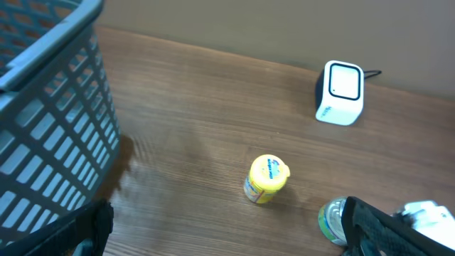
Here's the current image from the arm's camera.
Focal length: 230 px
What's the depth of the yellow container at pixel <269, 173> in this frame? approx. 34.5cm
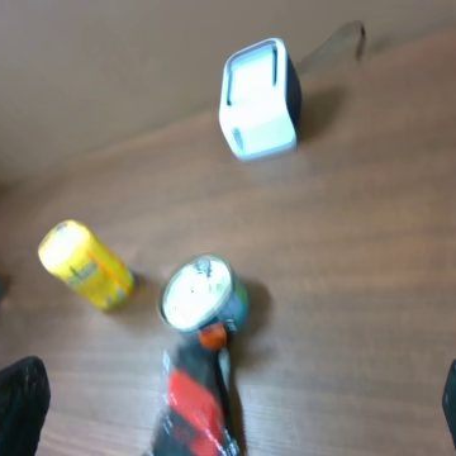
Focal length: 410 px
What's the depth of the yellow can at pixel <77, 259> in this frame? approx. 40.4cm
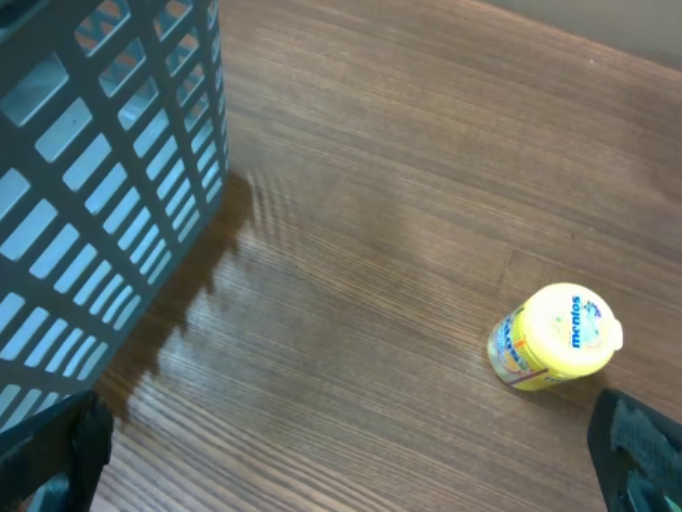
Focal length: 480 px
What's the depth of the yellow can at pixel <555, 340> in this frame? approx. 28.4cm
